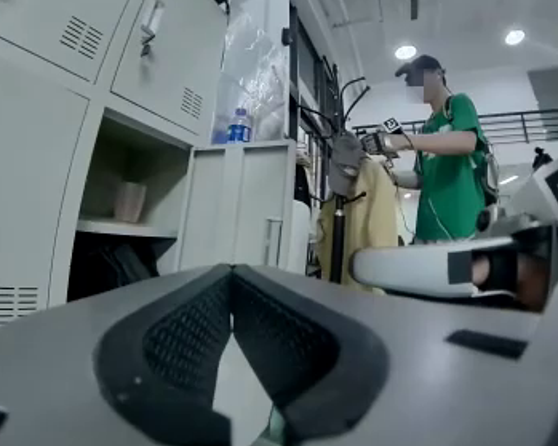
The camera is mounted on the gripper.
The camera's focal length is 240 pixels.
- For this photo, is point (x=384, y=10) or point (x=263, y=186) closer to the camera?
- point (x=263, y=186)
- Where along the depth axis is point (x=279, y=7), counting from the camera, in m?
- 1.896 m
- How far away does point (x=389, y=111) sit from the point where this was shot, in m?
- 5.538 m
